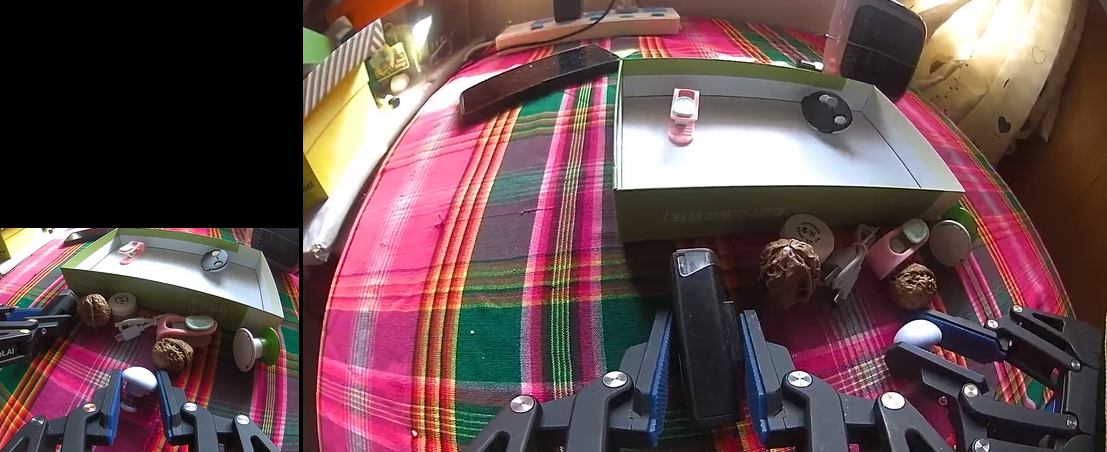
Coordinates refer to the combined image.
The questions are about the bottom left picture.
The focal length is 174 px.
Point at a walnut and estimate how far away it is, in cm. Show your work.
Location: (173, 355)
Edge pixels: (151, 351), (192, 358)
Apparent span = √((192 - 151)² + (358 - 351)²) = 42 px
Real span ≈ 3.0 cm
Distance from the camera = focal length · real span / apparent span = 174 · 3.0 / 42 = 12.4 cm
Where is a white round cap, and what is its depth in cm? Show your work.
Location: (123, 307)
Edge pixels: (110, 307), (136, 300)
Apparent span = √((136 - 110)² + (307 - 300)²) = 27 px
Real span ≈ 2.4 cm
Distance from the camera = focal length · real span / apparent span = 174 · 2.4 / 27 = 15.5 cm
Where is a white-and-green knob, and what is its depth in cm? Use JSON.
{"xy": [256, 346], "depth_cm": 10.9}
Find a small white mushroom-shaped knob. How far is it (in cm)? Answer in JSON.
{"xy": [139, 380], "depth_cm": 10.7}
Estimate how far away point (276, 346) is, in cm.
10.2
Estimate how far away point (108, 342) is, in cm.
15.5
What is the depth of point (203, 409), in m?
0.075
